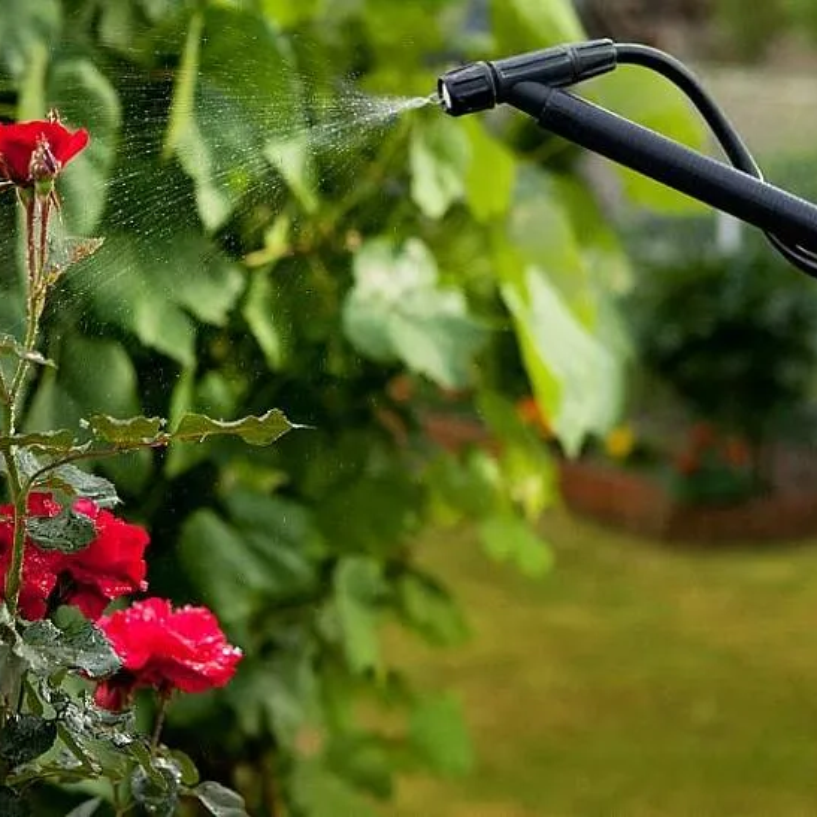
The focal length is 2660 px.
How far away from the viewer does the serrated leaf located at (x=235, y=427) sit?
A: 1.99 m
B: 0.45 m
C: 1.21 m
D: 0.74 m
C
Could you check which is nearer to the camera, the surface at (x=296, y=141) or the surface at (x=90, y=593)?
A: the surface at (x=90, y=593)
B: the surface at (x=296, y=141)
A
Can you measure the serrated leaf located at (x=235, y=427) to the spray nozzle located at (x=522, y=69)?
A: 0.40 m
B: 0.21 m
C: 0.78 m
B
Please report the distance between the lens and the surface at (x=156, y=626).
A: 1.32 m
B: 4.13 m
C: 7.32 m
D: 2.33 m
A
